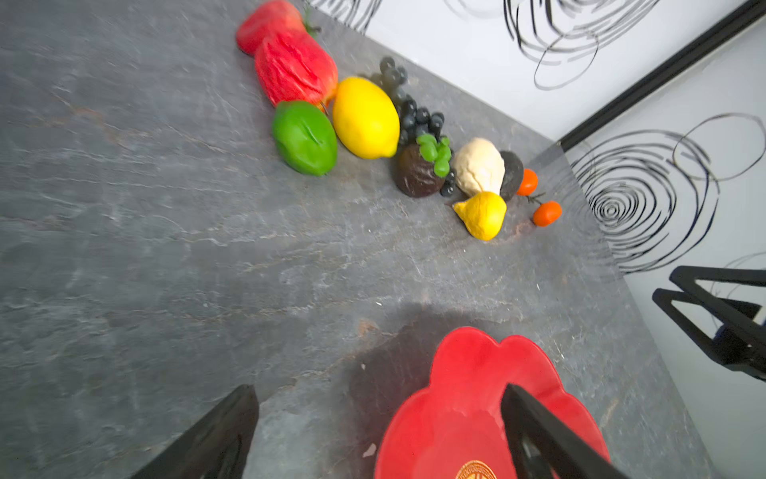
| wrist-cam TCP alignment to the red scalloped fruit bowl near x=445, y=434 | Right 58 millimeters / down 153 millimeters. |
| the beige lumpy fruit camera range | 353 millimeters. |
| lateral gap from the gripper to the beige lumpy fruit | Right 132 millimeters. |
